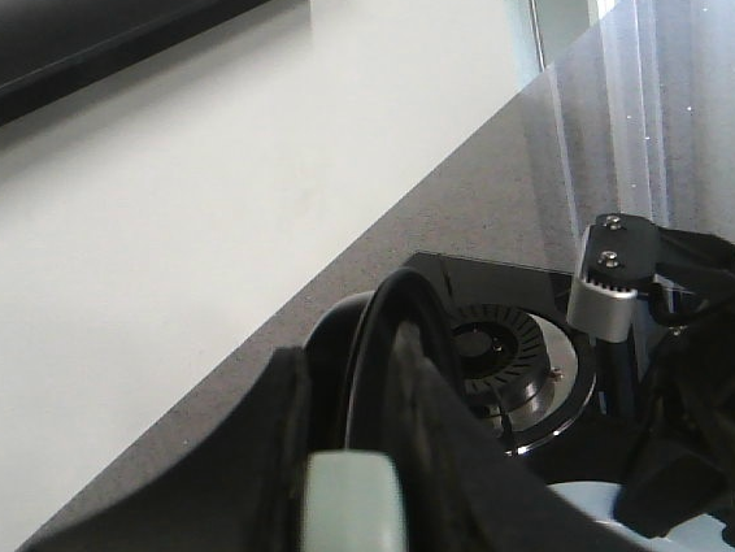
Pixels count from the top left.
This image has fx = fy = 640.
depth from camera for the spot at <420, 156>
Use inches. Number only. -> 34.8
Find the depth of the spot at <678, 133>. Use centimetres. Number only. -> 80.8
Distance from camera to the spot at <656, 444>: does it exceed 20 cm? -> yes
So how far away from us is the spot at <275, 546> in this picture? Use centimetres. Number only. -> 7.5
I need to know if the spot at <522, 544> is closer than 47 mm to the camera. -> no
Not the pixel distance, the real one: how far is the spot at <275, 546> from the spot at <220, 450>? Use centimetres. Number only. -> 1.5
